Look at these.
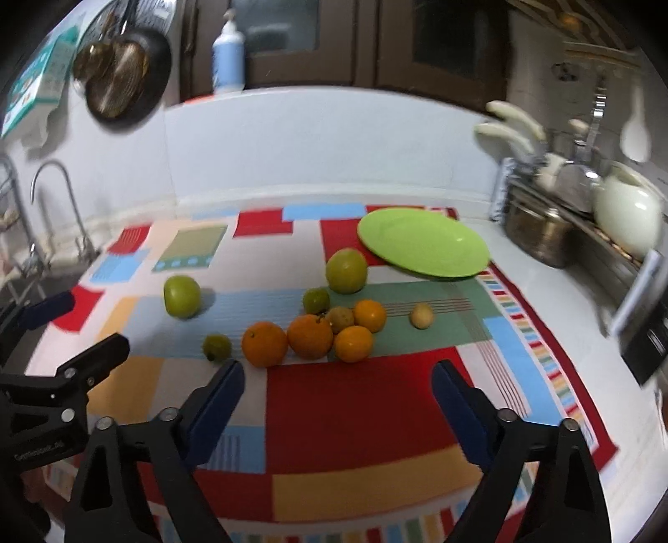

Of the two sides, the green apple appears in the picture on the left.
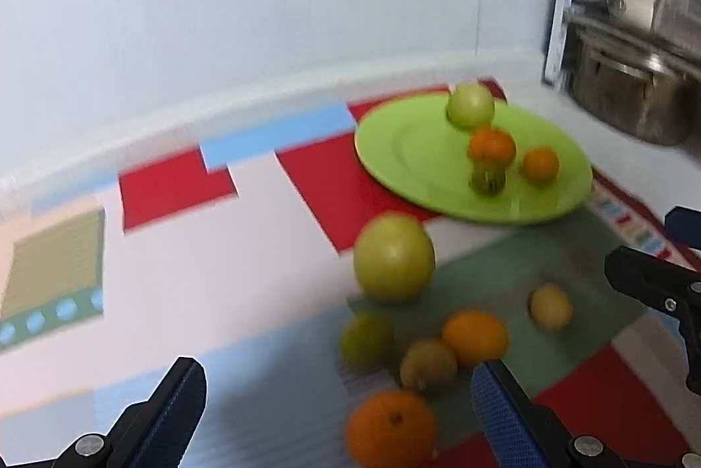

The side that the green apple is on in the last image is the right.
